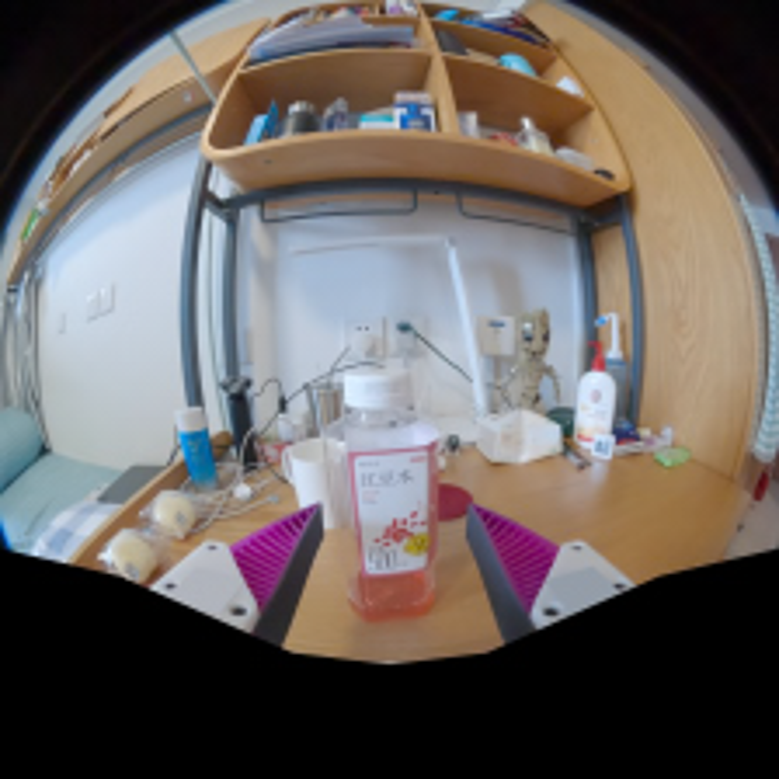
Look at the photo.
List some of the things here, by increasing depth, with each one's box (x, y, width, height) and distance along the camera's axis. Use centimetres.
pink liquid bottle: [344, 369, 94, 254], 15.9 cm
round cream-colored object: [153, 494, 45, 45], 25.4 cm
white mug: [282, 438, 66, 91], 29.4 cm
blue bottle: [174, 407, 45, 83], 34.7 cm
red round coaster: [438, 483, 35, 39], 36.0 cm
wooden shelf: [209, 129, 414, 76], 36.4 cm
white pump bottle: [574, 341, 42, 108], 44.4 cm
white tissue box: [476, 410, 87, 53], 45.5 cm
groot figurine: [518, 310, 42, 104], 49.8 cm
green object: [546, 407, 28, 31], 57.6 cm

